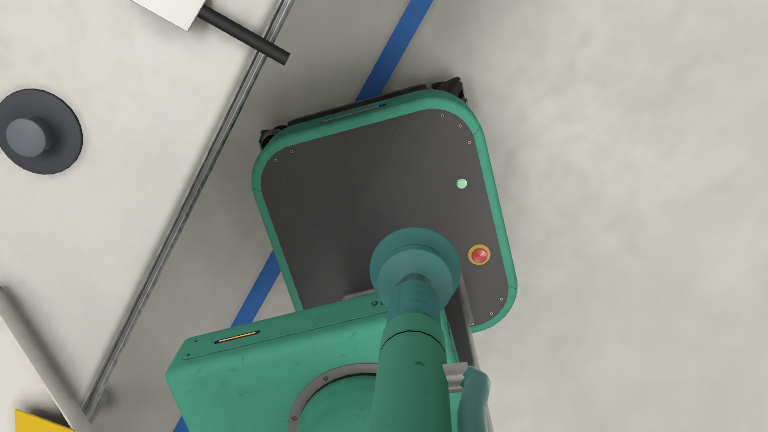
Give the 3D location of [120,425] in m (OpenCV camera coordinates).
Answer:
(-0.765, 0.608, 1.856)

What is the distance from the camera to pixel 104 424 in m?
1.855

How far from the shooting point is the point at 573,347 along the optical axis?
174.5 cm

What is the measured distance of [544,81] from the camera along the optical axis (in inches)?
59.10

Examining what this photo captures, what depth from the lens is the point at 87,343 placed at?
0.861m

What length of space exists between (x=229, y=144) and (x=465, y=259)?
2.111ft

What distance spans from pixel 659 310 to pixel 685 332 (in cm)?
10.3

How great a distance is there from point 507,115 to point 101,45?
39.92 inches

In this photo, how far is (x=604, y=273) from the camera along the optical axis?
166.8 cm

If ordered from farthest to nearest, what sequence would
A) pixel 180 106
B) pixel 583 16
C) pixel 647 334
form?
pixel 647 334, pixel 583 16, pixel 180 106

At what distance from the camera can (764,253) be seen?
1.642m

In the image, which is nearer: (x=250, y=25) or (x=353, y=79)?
(x=250, y=25)

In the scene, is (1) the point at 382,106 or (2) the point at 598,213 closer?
(1) the point at 382,106

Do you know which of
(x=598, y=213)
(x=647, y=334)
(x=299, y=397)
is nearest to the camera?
(x=299, y=397)

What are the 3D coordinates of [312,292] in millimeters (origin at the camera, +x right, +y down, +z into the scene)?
(-157, 168, 1408)

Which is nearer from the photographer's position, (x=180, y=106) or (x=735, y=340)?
(x=180, y=106)

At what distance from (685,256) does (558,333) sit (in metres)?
0.381

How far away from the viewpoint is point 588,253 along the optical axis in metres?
1.649

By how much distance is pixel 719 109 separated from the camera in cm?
151.8

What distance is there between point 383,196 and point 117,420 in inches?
44.26

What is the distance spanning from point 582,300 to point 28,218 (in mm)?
1340

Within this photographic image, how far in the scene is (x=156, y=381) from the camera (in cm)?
180.2

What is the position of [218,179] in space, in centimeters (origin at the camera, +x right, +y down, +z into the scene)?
(-41.3, -9.1, 159.5)
